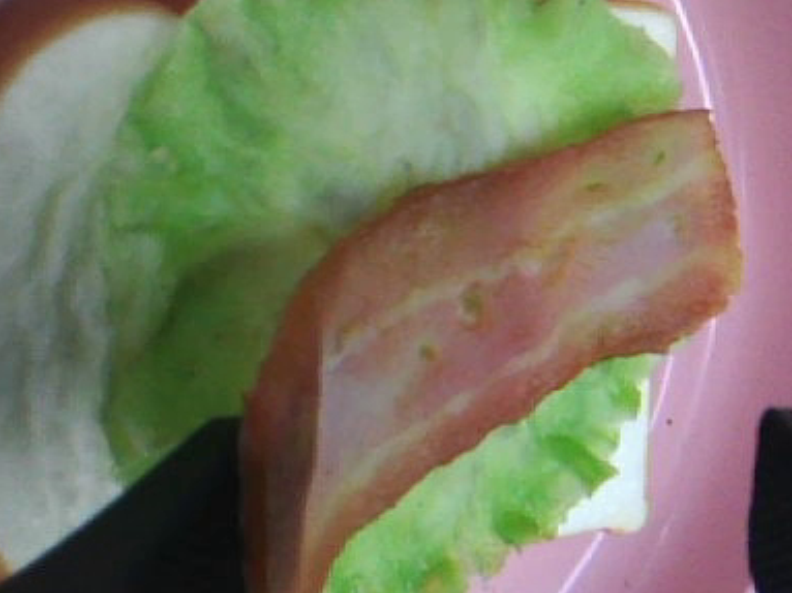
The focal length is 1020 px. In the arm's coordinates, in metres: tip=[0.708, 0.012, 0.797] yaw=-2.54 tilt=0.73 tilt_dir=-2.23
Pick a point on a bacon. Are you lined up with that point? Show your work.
Bacon: at (491, 313)
Going straight down, the gripper lands at: (351, 410)
Error right in the image ≈ 0.028 m
Error up in the image ≈ 0.010 m
Image right, in the arm's axes = (cos(yaw), sin(yaw)) = (cos(-2.54), sin(-2.54)) = (-0.824, -0.566)
Image up, in the arm's axes = (-sin(yaw), cos(yaw)) = (0.566, -0.824)
Move = error right * image right + error up * image up = 0.028 * (-0.824, -0.566) + 0.010 * (0.566, -0.824) = (-0.017, -0.024) m
Goal = tip + move = (0.708, 0.012) + (-0.017, -0.024) = (0.691, -0.012) m
Distance to move = sqrt((-0.017)^2 + (-0.024)^2) = 0.029 m
Lined up (within 0.02 m)? 0.029 >= 0.02, so no
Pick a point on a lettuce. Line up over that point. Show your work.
Lettuce: at (367, 77)
Going straight down, the gripper lands at: (351, 410)
Error right in the image ≈ 0.010 m
Error up in the image ≈ 0.046 m
Image right, in the arm's axes = (cos(yaw), sin(yaw)) = (cos(-2.54), sin(-2.54)) = (-0.824, -0.566)
Image up, in the arm's axes = (-sin(yaw), cos(yaw)) = (0.566, -0.824)
Move = error right * image right + error up * image up = 0.010 * (-0.824, -0.566) + 0.046 * (0.566, -0.824) = (0.018, -0.044) m
Goal = tip + move = (0.708, 0.012) + (0.018, -0.044) = (0.726, -0.032) m
Distance to move = sqrt(0.018^2 + (-0.044)^2) = 0.048 m
Lined up to begin with (within 0.02 m)? 0.048 >= 0.02, so no
